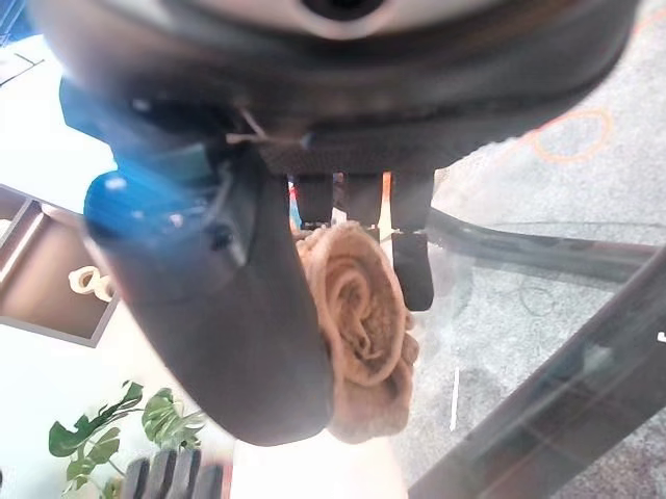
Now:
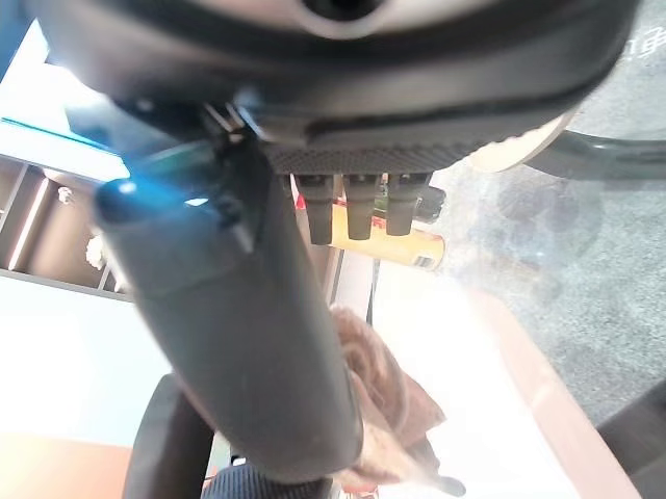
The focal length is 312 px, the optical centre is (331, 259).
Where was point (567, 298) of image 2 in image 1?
[443, 356]
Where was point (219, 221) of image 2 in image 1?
moved
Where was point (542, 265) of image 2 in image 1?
[427, 323]
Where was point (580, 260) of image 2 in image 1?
[454, 323]
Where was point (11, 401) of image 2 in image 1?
out of view
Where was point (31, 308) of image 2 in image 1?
out of view
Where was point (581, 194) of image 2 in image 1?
[459, 266]
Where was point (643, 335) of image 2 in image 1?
[495, 394]
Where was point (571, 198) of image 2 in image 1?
[450, 268]
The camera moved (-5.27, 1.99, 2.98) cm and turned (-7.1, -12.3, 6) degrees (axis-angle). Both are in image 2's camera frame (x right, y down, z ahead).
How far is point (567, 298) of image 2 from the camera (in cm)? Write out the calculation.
Match in image 1: (443, 356)
Lens distortion: small
Corrected for the turn = (443, 356) rotated by (7.1, 12.3, -6) degrees = (530, 306)
Disparity in x = 530 - 567 = -37 px
Pixels from centre = 530 - 331 = 199 px
Depth = (focal length × move right - pixels from centre × move ahead) / disparity = (312 × (-5.27) - 199 × 2.98) / (-37) = (-1644.24 - 593.02) / (-37) = -2237.26 / (-37) = 60.5 cm
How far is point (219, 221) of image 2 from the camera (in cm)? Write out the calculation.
Match in image 1: it moved, so can't triangulate
Depth ≈ 5.4 cm
